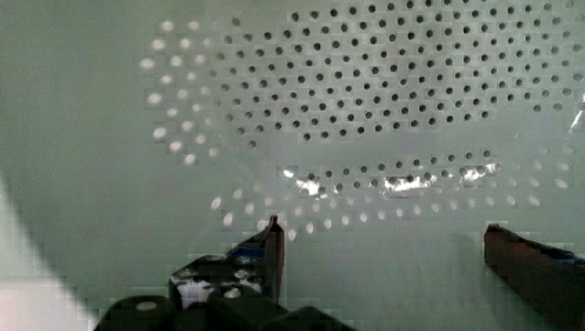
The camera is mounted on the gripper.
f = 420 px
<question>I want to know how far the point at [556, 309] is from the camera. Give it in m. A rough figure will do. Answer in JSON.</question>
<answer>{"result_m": 0.12}</answer>
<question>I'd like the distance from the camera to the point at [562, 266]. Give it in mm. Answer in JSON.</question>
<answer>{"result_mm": 123}</answer>
